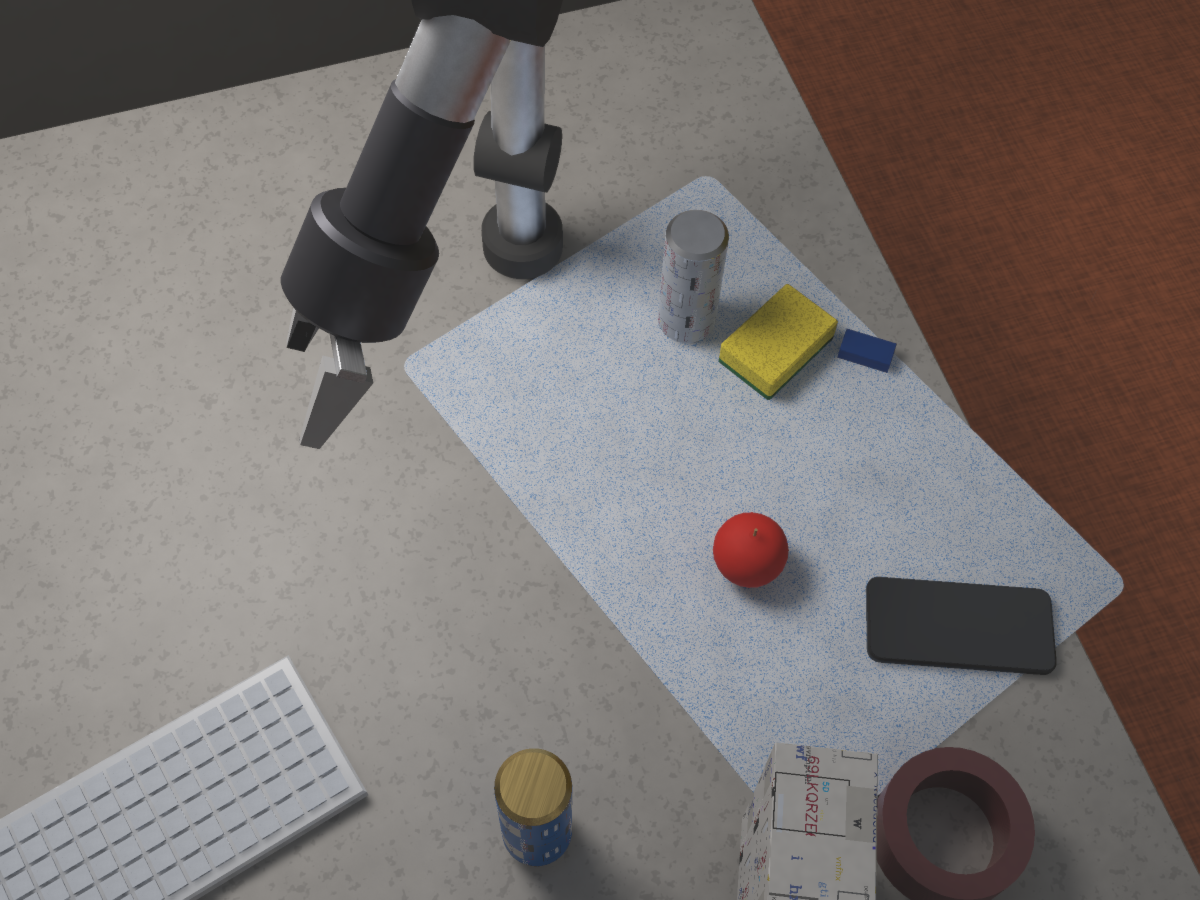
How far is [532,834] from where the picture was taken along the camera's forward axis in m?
0.972

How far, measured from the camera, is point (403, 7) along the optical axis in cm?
140.5

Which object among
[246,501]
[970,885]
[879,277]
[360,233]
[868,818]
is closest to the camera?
[360,233]

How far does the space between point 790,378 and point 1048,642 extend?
1.036ft

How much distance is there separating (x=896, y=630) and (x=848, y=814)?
0.290m

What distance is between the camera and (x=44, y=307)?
129.5 cm

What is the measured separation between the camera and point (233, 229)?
52.78 inches

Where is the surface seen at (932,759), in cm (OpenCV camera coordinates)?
(24.9, 23.1, 105.9)

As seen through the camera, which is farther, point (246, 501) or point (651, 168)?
point (651, 168)

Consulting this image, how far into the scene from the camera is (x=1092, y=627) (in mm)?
1817

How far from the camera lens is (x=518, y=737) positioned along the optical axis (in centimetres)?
111.2

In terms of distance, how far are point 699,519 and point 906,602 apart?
18.4 cm

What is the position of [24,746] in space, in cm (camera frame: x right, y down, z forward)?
(-44.7, 23.0, 110.1)

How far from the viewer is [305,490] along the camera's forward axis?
1211mm

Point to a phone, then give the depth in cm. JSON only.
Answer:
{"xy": [960, 625], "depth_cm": 115.3}

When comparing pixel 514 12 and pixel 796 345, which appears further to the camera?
pixel 796 345

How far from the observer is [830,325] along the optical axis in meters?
1.265

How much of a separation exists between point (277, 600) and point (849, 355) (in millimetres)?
543
